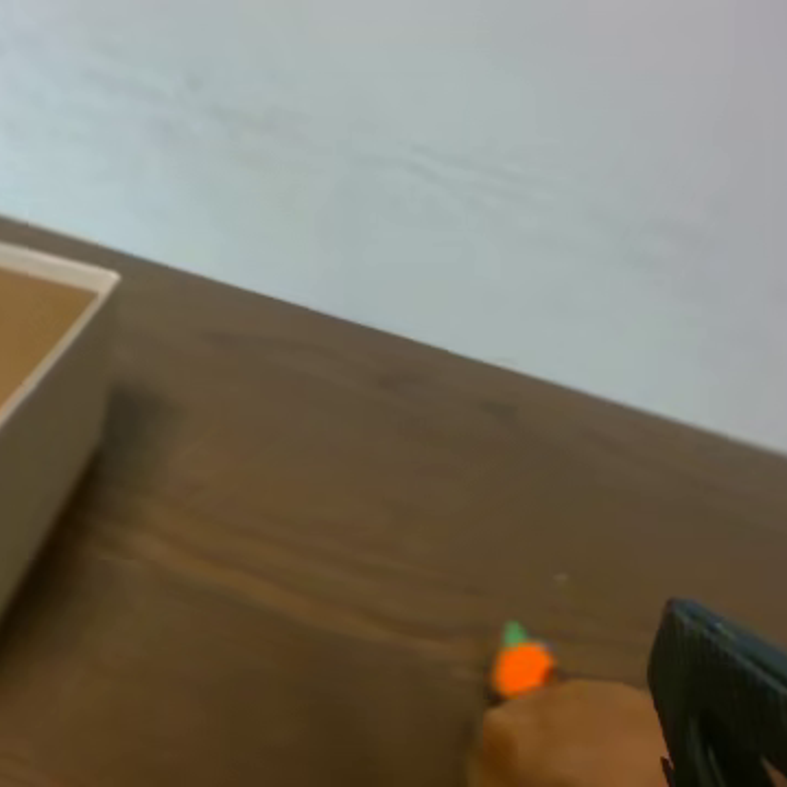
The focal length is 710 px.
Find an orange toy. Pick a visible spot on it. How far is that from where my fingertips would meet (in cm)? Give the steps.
Where the fingertips would meet: pixel (300, 651), depth ≈ 9.5 cm
Orange toy: pixel (523, 665), depth ≈ 27.4 cm
Forward = object depth - fingertip depth = 27.4 - 9.5 = 17.9 cm
Right of the fingertips ≈ 8.6 cm
Down from the fingertips ≈ 7.2 cm
Distance = √(forward² + right² + down²) = √(17.9² + 8.6² + 7.2²) = 21.1 cm
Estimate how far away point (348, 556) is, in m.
0.370
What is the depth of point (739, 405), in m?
0.594
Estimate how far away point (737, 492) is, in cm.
52.9
